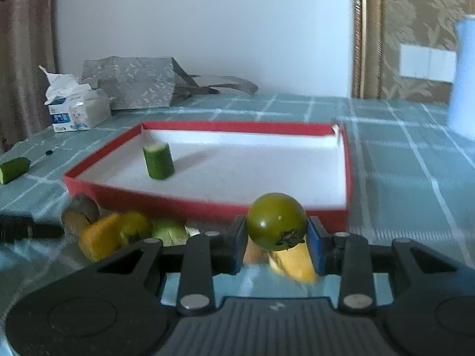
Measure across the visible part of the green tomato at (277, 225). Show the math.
Actual size ~ 2.9 cm
Edge pixels: (277, 193), (277, 250)
Size in the image = 250 - 193 = 57 px
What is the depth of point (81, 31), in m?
0.861
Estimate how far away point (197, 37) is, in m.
0.818
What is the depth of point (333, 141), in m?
0.378
